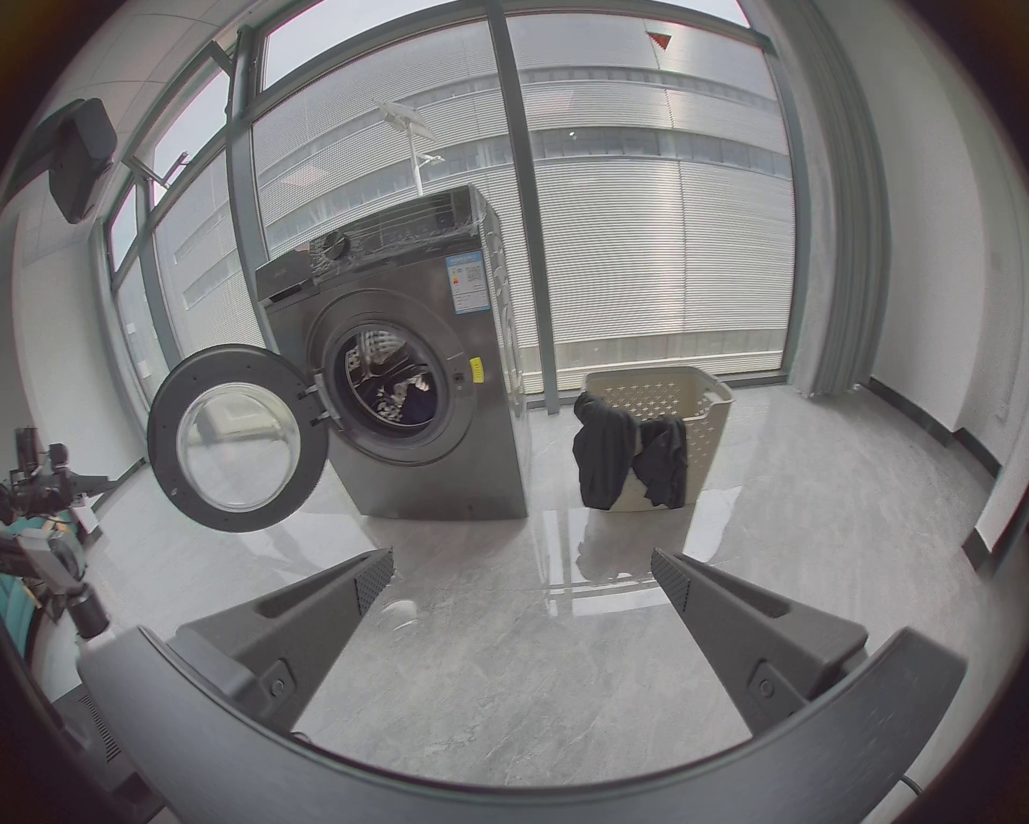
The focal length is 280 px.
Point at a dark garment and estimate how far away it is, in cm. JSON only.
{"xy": [605, 442], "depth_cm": 59.7}
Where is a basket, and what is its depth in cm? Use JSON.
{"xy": [687, 393], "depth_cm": 78.5}
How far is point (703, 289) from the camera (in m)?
1.163
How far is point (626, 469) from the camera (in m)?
0.621
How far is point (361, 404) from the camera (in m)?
0.727
